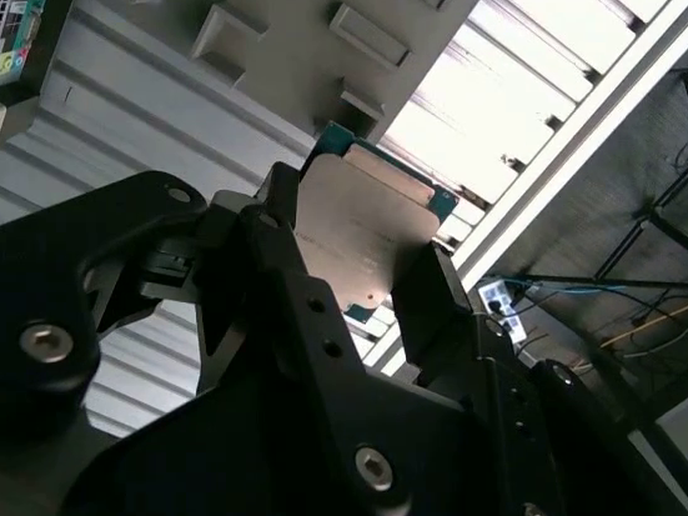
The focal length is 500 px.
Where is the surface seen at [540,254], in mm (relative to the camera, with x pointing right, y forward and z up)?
(533, 1363, 11)

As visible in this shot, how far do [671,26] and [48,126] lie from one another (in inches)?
17.72

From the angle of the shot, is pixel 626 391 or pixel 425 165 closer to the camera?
pixel 425 165

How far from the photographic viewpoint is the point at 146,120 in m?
0.359

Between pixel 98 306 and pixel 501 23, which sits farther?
pixel 501 23

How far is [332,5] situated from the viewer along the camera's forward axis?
321 millimetres

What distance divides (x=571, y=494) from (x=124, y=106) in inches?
14.36

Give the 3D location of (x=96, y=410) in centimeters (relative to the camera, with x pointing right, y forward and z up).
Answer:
(-25.6, 50.0, -15.8)

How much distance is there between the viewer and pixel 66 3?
30.5 centimetres

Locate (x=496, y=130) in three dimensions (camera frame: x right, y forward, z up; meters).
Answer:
(0.114, 0.372, 0.096)

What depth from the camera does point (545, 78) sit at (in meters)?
0.355

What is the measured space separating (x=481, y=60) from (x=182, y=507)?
356 mm

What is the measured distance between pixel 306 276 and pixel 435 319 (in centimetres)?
5.3

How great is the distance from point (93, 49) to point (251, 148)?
0.421 feet

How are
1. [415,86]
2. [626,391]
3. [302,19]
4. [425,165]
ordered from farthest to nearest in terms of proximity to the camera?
[626,391]
[425,165]
[415,86]
[302,19]

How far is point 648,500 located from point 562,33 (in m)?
0.336

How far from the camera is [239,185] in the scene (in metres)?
0.387

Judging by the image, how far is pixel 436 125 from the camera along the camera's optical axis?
36.9cm

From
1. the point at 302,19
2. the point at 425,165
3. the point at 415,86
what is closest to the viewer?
the point at 302,19

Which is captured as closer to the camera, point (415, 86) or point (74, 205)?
point (74, 205)

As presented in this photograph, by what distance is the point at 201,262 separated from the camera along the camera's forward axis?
105 millimetres

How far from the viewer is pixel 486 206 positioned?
40.5 cm

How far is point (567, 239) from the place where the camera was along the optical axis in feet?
4.409
